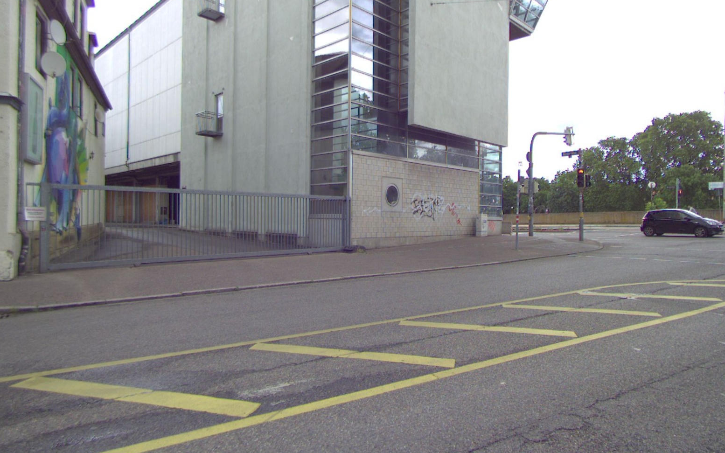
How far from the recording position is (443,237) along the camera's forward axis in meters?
21.0

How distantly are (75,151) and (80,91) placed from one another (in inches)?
108

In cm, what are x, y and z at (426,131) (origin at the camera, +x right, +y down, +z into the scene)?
(294, -418, 2100)

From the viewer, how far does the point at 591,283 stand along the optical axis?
8.98 metres

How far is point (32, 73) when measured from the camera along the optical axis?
1121cm

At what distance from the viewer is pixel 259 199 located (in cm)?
2119

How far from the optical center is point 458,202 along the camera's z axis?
75.5 ft

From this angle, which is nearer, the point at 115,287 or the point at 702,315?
the point at 702,315

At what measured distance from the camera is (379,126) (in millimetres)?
19986

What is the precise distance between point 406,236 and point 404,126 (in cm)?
461

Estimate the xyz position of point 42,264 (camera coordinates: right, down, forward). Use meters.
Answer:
(-7.30, 0.83, 10.35)

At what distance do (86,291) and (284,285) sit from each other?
11.9 ft

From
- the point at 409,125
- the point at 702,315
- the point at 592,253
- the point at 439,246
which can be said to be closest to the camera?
the point at 702,315

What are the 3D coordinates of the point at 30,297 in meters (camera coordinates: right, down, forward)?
(-5.69, 1.16, 7.78)

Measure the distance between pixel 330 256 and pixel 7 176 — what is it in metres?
8.31

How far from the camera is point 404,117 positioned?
60.9ft

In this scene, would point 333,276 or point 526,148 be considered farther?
point 526,148

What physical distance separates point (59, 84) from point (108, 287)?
8.81 metres

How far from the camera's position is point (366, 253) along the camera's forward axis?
50.4 ft

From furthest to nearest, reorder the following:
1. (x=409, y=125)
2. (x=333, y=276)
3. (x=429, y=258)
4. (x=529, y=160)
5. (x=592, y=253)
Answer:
(x=529, y=160)
(x=409, y=125)
(x=592, y=253)
(x=429, y=258)
(x=333, y=276)

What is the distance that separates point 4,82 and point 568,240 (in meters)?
19.4

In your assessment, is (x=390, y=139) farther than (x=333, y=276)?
Yes

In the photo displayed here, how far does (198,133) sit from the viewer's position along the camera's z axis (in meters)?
25.4
